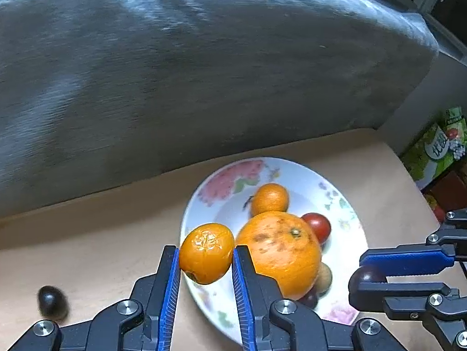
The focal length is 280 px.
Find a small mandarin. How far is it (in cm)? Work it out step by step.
Location: (206, 251)
Opposite edges: (198, 284), (213, 223)
Size in the image = sqrt((213 - 198)**2 + (284 - 223)**2) = 63 px
Physical size ~ 2.8 cm
Distance = focal length * physical size / size in the image = 280 * 2.8 / 63 = 12.4 cm
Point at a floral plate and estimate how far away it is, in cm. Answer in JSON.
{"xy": [336, 197], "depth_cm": 26.3}
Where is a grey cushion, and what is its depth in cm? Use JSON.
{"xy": [138, 62], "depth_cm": 14.0}
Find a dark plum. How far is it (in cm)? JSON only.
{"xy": [51, 301], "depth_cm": 16.6}
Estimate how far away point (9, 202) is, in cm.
17.0
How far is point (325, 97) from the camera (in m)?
0.264
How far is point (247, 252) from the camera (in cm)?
11.5
